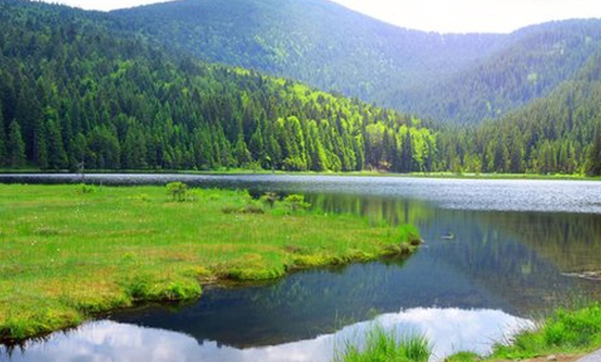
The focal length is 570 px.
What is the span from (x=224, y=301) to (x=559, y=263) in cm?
2154

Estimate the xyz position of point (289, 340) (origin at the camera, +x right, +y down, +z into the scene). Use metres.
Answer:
(-0.38, 5.38, 19.17)

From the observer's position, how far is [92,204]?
170 feet

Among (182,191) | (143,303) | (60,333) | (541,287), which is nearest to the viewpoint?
(60,333)

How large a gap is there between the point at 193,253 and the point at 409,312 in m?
12.4

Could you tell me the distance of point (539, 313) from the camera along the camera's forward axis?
2273 cm

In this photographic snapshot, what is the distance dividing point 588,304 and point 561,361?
9634 millimetres

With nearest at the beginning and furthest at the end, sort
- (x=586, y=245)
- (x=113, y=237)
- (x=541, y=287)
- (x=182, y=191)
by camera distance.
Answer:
(x=541, y=287) < (x=113, y=237) < (x=586, y=245) < (x=182, y=191)

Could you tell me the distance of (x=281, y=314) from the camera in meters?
22.5

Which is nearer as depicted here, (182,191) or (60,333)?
(60,333)

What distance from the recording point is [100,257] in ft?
90.4

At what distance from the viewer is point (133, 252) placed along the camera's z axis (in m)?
29.5

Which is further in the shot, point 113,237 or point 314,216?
point 314,216

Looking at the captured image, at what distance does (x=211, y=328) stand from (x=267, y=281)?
26.4ft

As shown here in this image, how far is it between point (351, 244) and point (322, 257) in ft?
12.9

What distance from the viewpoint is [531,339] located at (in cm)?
1687

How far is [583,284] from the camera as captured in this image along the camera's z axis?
28439 mm

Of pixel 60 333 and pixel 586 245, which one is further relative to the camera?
pixel 586 245

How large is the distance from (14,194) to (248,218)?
31.1m

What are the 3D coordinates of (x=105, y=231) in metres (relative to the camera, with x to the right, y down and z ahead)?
(-12.58, 3.25, 36.02)

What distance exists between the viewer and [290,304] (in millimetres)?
23991

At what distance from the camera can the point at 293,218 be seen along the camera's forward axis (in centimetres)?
4701

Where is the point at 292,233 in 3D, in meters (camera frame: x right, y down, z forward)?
(-0.58, 3.60, 39.16)
